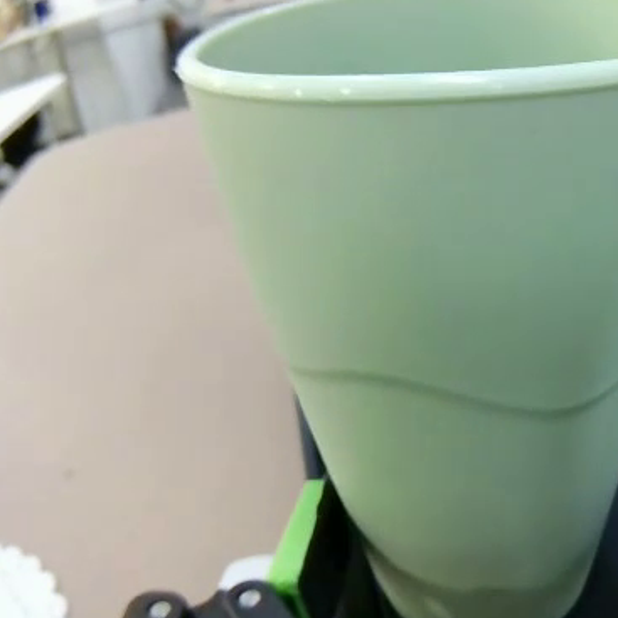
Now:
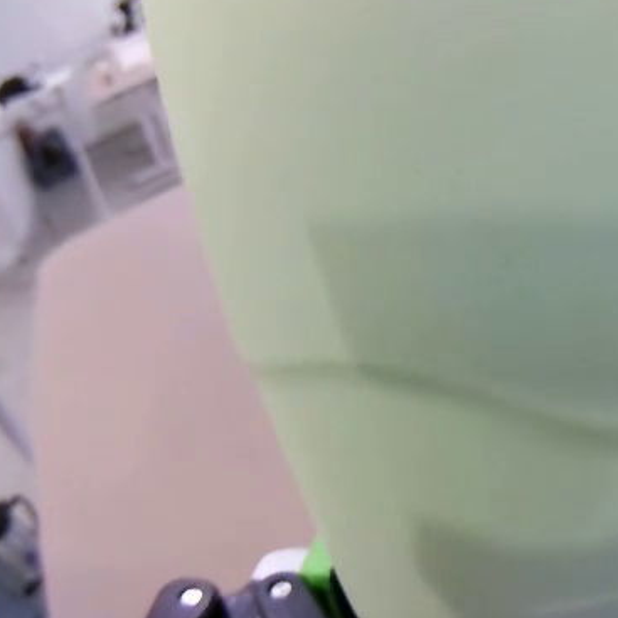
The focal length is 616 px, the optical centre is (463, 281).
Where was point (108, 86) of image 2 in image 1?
[228, 1]
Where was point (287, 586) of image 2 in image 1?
on the gripper
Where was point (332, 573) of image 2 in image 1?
on the gripper
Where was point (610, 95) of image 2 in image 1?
out of view
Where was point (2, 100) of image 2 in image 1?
out of view
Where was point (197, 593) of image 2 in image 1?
on the gripper
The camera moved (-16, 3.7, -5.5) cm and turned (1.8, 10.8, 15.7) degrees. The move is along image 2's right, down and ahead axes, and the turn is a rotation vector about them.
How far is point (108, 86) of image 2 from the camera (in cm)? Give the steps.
In image 1: (228, 1)
Lens distortion: too large to triangulate
Depth by eye ≈ 150.2 cm
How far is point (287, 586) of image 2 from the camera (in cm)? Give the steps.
In image 1: it moves with the camera, so can't triangulate
Depth by eye ≈ 9.7 cm
